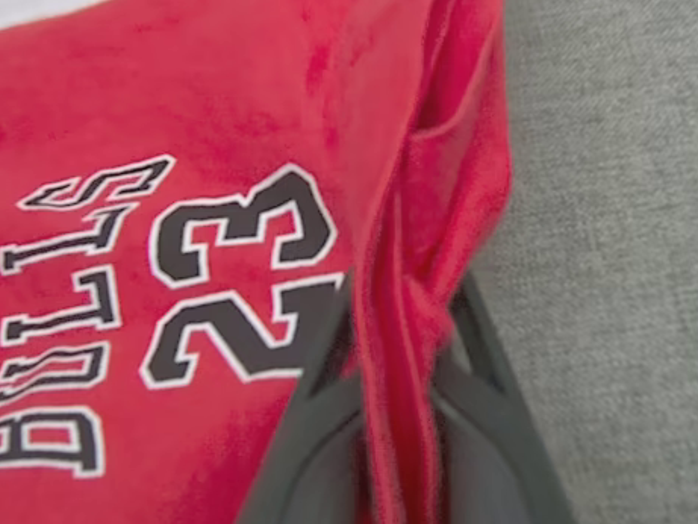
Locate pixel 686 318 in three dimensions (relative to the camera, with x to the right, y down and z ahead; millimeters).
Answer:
(48, 8, 106)

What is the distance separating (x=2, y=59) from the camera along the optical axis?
142mm

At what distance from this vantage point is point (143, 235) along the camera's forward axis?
11.6 centimetres

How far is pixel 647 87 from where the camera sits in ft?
0.40

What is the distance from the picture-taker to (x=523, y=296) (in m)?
0.11

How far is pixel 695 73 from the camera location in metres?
0.12

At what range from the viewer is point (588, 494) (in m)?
0.10

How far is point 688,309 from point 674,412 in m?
0.01

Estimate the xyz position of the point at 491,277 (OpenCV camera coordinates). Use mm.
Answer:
(22, 2, 115)

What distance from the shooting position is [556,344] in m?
0.11

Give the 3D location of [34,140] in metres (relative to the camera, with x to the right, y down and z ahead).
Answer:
(-0.055, -0.021, 0.133)

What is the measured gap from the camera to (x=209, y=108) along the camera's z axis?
0.12 m

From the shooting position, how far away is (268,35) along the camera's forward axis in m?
0.12
